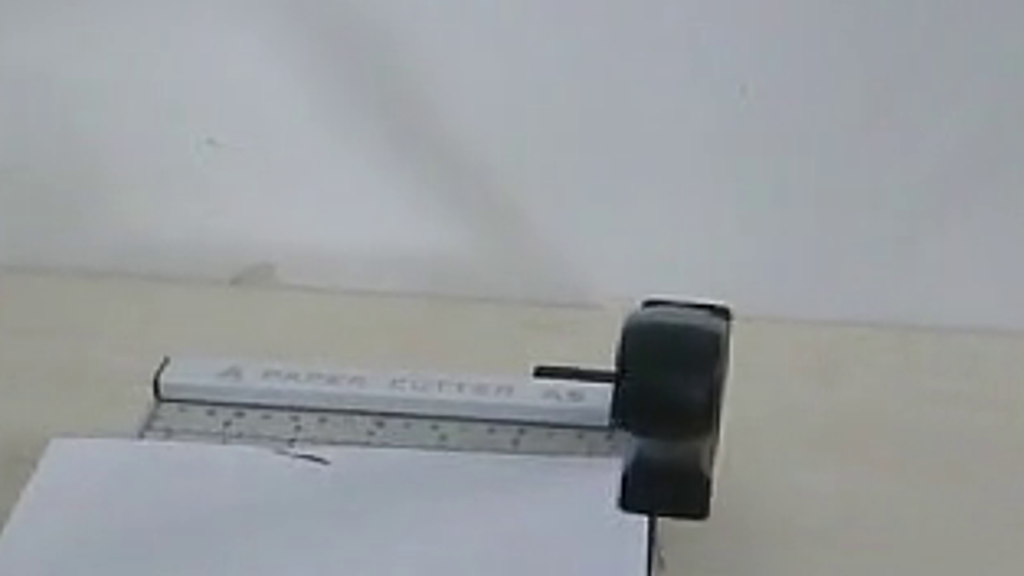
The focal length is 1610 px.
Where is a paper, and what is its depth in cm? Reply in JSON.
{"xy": [139, 538], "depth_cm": 50.1}
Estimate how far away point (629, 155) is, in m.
0.658
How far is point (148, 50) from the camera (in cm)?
66.1
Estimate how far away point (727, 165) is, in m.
0.653
